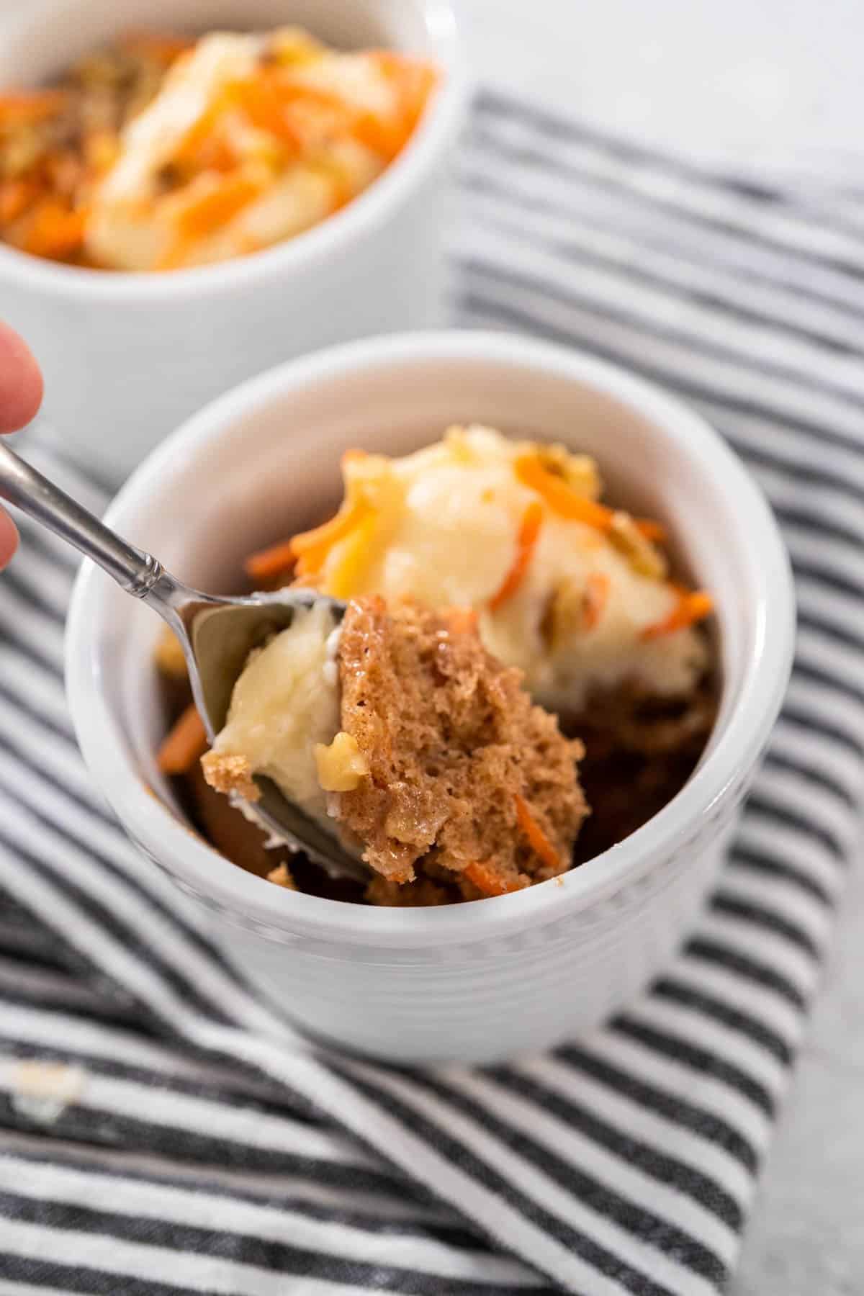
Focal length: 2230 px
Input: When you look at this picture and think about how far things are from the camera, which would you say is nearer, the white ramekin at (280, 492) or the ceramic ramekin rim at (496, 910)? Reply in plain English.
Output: Looking at the white ramekin at (280, 492) and the ceramic ramekin rim at (496, 910), what sits nearer the lens is the ceramic ramekin rim.
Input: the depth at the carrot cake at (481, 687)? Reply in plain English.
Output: In this image, the depth of the carrot cake at (481, 687) is roughly 25.9 centimeters.
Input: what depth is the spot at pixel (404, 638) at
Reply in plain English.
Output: In this image, the depth of the spot at pixel (404, 638) is roughly 26.1 centimeters.
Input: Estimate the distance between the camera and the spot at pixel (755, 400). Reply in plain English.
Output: Along the camera's viewing axis, the spot at pixel (755, 400) is 34.3 centimeters out.
